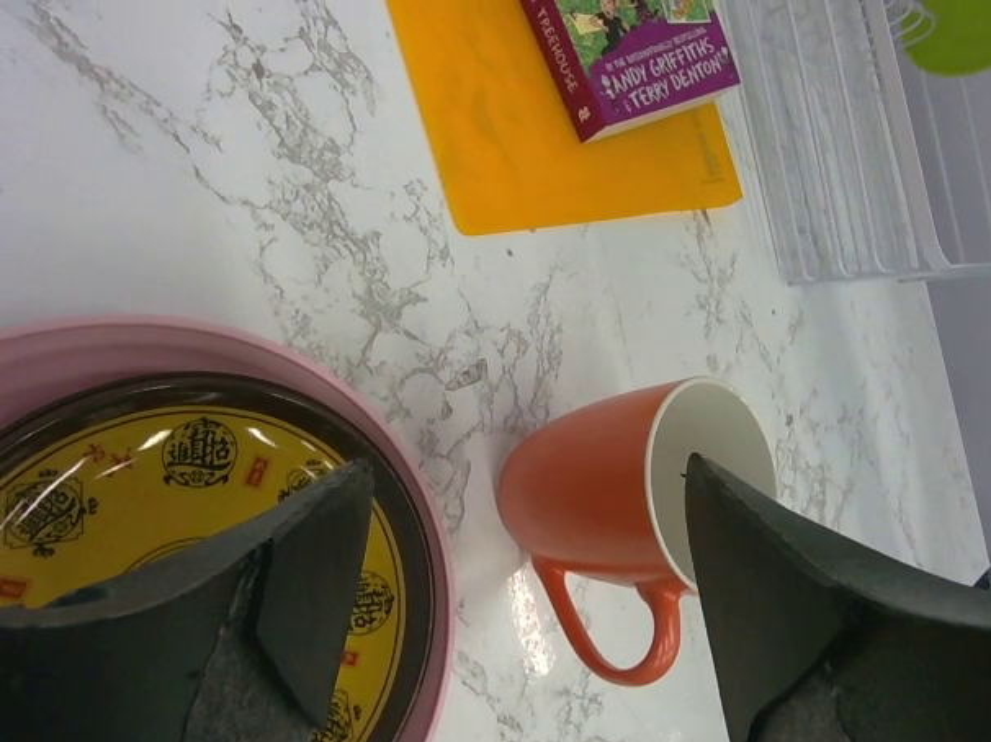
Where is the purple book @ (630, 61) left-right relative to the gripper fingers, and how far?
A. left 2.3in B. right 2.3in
B

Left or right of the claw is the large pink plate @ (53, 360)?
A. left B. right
A

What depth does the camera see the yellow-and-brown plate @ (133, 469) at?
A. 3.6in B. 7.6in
B

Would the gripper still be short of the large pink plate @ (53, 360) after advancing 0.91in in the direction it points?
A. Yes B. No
A

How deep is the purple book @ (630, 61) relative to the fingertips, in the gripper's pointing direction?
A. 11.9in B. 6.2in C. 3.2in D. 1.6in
A

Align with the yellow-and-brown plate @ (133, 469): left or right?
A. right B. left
B

